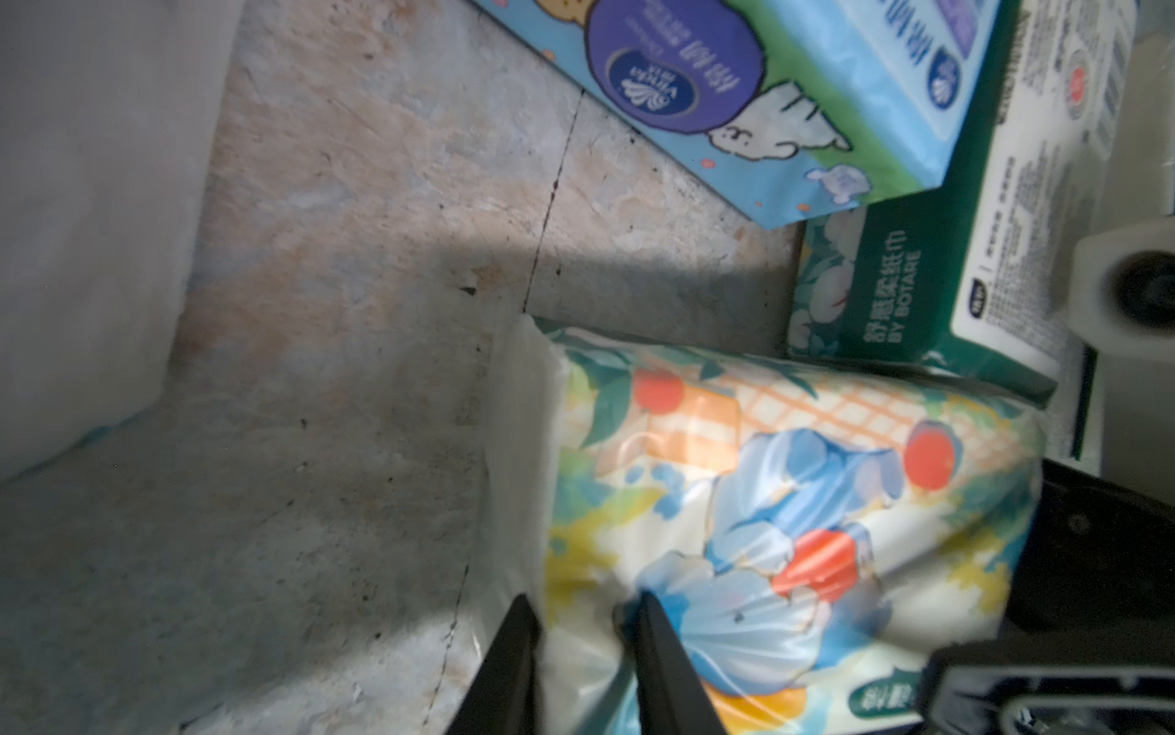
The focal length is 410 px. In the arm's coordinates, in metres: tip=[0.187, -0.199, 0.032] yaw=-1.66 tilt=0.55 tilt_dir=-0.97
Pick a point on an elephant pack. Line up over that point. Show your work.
Elephant pack: at (795, 509)
Spot straight below the gripper: (579, 608)
Gap right in the picture ~ 0.045 m
Gap up in the picture ~ 0.021 m
Picture right, in the arm's axes = (cos(yaw), sin(yaw)) = (cos(-1.66), sin(-1.66)) = (-0.089, -0.996)
Picture up, in the arm's axes = (-sin(yaw), cos(yaw)) = (0.996, -0.089)
Move = gap right * picture right + gap up * picture up = 0.045 * (-0.089, -0.996) + 0.021 * (0.996, -0.089) = (0.017, -0.047) m
Goal = tip + move = (0.187, -0.199) + (0.017, -0.047) = (0.204, -0.246) m
Length of the move = sqrt(0.017**2 + (-0.047)**2) = 0.050 m
Already lined up (within 0.02 m)? 0.050 >= 0.02, so no
